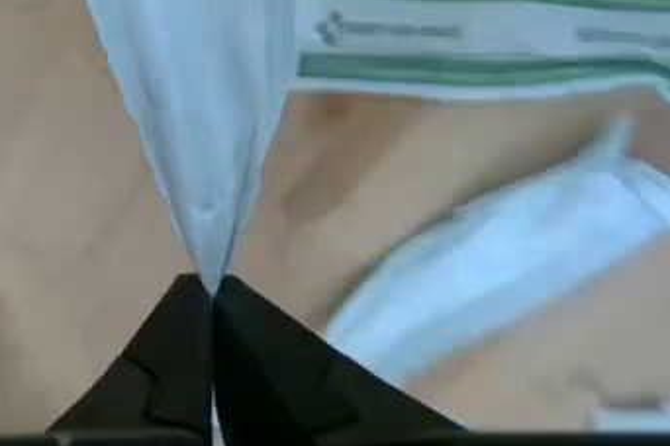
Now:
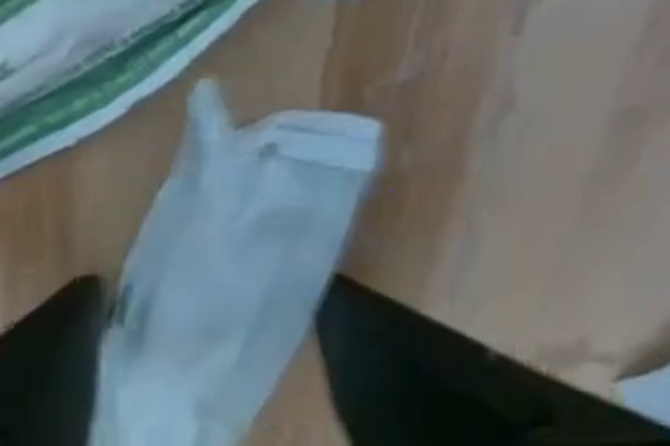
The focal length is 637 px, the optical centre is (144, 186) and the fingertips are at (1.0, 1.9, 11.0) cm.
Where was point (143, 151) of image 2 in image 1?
[486, 126]
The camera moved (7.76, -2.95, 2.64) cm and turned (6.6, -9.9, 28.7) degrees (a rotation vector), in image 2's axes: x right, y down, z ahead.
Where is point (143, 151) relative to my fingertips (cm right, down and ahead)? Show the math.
Match in image 1: (486, 126)
Lens distortion: small
With the camera's turn undone = (486, 126) rotated by (-6.6, 9.9, -28.7) degrees = (568, -5)
Parallax in x = 568 − 143 = 425 px
Pixels from centre = 568 − 144 = 424 px
Depth = (focal length × move right − pixels from centre × move ahead) ÷ parallax = (637 × 7.76 − 424 × 2.64) ÷ 425 = (4943.12 − 1119.36) ÷ 425 = 3823.76 ÷ 425 = 9.0 cm
Right of the camera = (x − centre x) × depth ÷ focal length = (143 − 144) × 9.0 ÷ 637 = 0.0 cm
Down from the camera = (y − centre y) × depth ÷ focal length = (151 − 186) × 9.0 ÷ 637 = -0.5 cm
Offset = (right, down, depth) − fingertips = (0.0, -0.5, 9.0) − (1.0, 1.9, 11.0) = (-1.0, -2.4, -2.0) cm
Would closing now pinch that exact spot? no
